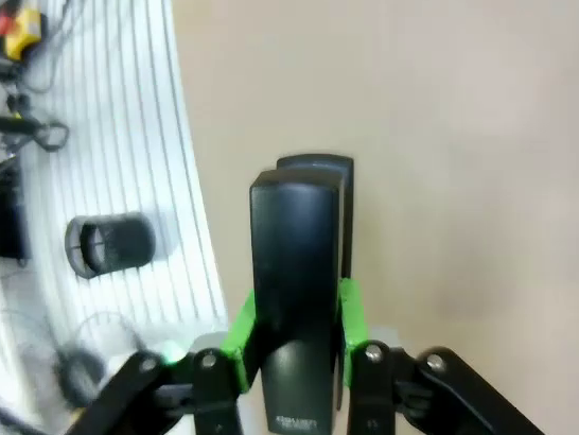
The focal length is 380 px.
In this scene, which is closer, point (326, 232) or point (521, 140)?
point (326, 232)

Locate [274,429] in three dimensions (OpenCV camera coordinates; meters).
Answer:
(-0.006, 0.082, 0.135)

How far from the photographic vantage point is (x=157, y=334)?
1.698 feet

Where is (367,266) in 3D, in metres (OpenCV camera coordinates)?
(0.058, 0.036, 0.281)

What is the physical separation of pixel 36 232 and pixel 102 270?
283 mm

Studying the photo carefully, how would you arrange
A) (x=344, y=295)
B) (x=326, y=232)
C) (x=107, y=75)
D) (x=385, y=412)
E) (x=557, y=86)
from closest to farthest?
(x=385, y=412) < (x=326, y=232) < (x=344, y=295) < (x=557, y=86) < (x=107, y=75)

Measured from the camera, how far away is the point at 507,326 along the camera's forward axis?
9.72 inches

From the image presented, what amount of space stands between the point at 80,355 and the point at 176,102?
1.511ft

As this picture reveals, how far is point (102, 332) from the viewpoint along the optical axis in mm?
567

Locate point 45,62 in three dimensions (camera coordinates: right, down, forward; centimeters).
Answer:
(-45.6, -29.0, 58.1)

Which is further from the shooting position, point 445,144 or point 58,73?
point 58,73

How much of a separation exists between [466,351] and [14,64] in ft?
2.81

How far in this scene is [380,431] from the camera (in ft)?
0.26

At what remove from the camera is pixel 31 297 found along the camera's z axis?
60.5 cm

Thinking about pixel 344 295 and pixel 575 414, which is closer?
pixel 344 295

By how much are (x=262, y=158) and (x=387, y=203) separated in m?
0.10

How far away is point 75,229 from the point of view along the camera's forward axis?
1.475 feet

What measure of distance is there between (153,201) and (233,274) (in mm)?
248

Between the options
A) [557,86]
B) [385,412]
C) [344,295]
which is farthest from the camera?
[557,86]

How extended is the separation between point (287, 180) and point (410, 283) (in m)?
0.19

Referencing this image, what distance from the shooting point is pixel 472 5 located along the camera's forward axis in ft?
0.77

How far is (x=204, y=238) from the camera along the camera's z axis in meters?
0.48

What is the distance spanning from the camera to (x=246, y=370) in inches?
4.42
